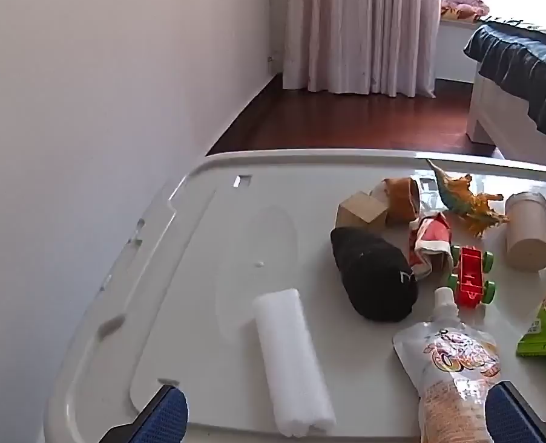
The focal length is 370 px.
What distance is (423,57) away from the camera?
1718mm

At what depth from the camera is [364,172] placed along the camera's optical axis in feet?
1.486

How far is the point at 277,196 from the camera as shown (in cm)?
42.4

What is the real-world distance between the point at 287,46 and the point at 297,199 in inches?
66.50

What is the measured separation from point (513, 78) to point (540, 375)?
886mm

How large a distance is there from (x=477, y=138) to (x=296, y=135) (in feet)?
2.416

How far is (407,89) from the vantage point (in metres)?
1.828

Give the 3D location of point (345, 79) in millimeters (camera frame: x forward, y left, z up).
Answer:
(1855, -354, 765)

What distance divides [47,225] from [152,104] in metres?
0.423

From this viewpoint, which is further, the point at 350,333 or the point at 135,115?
the point at 135,115

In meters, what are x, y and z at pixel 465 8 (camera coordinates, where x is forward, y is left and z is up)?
(1.605, -0.958, 1.229)

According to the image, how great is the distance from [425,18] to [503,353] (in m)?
1.892

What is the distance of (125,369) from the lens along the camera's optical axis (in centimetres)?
25.5

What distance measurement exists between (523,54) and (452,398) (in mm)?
964

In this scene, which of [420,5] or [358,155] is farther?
[420,5]

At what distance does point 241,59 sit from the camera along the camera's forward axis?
145.6 cm

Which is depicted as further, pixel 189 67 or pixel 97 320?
pixel 189 67

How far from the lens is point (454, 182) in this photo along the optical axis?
1.164 ft

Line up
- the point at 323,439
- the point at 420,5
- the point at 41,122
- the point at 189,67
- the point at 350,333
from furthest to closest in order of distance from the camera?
the point at 420,5 > the point at 189,67 > the point at 41,122 > the point at 350,333 > the point at 323,439

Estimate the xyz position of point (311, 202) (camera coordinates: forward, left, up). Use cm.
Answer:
(40.9, -4.2, 2.1)

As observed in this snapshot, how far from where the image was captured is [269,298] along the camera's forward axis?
280mm

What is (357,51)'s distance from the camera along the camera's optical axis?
1.753m

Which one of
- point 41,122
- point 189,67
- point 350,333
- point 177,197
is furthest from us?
point 189,67
